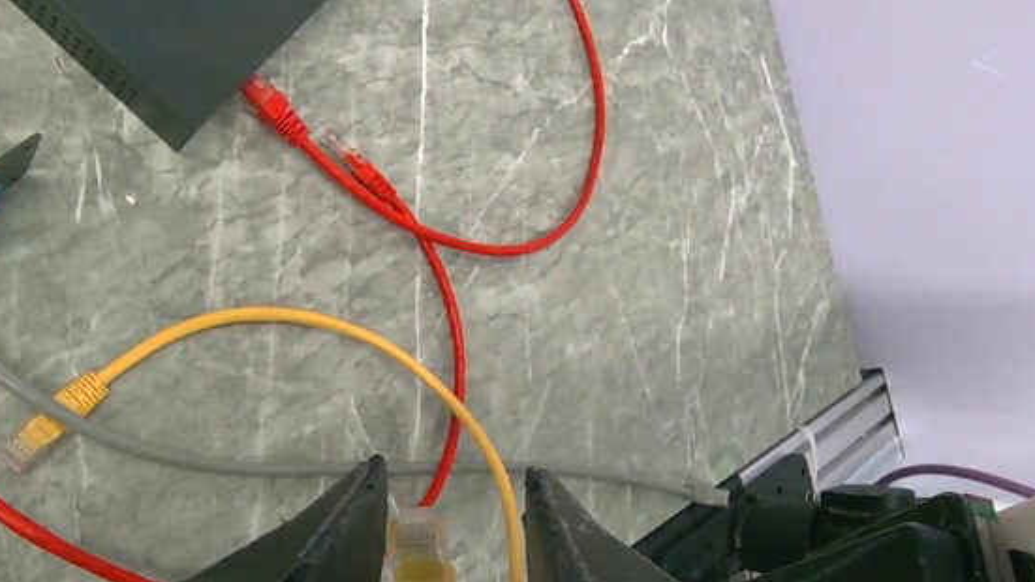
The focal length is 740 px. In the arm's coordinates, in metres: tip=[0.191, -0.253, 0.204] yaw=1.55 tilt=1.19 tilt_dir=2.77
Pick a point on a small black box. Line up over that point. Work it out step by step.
Small black box: at (171, 21)
Spot straight below the gripper: (162, 497)
Offset right in the picture ≈ -0.021 m
Offset up in the picture ≈ 0.186 m
Picture right, in the arm's axes = (cos(yaw), sin(yaw)) = (cos(1.55), sin(1.55)) = (0.021, 1.000)
Picture up, in the arm's axes = (-sin(yaw), cos(yaw)) = (-1.000, 0.021)
Move = offset right × picture right + offset up × picture up = -0.021 × (0.021, 1.000) + 0.186 × (-1.000, 0.021) = (-0.186, -0.017) m
New position = tip + move = (0.191, -0.253) + (-0.186, -0.017) = (0.005, -0.270) m
Length of the move = √((-0.186)² + (-0.017)²) = 0.187 m
Lined up already (within 0.02 m)? 0.187 ≥ 0.02, so no
